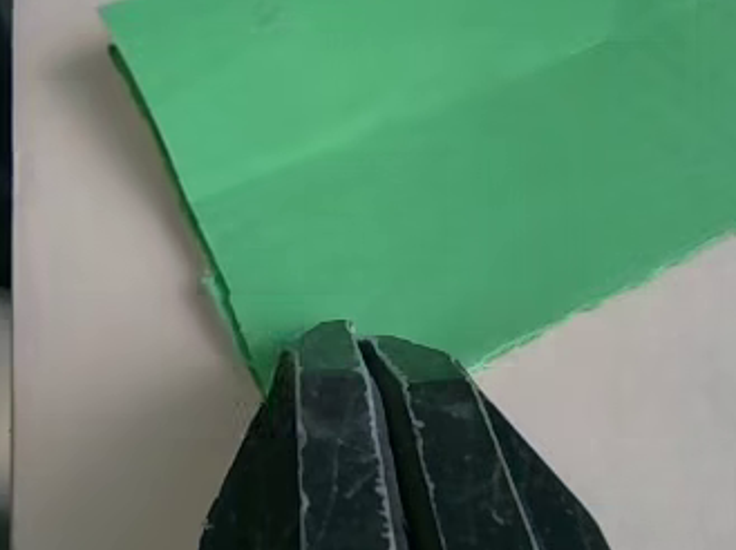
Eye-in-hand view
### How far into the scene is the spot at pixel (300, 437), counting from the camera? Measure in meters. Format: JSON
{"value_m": 0.069}

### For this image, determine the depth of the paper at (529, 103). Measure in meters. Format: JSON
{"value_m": 0.127}

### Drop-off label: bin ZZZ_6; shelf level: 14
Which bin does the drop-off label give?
The drop-off label gives bin ZZZ_6.

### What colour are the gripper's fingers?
Mostly black or dark grey.

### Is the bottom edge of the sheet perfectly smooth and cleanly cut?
No, it looks rough and torn.

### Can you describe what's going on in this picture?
A dark two-fingered gripper reaches in from the bottom and meets the corner of a green, creased sheet that looks like paper. The sheet lies over a plain pale surface and casts a soft shadow on its left side.

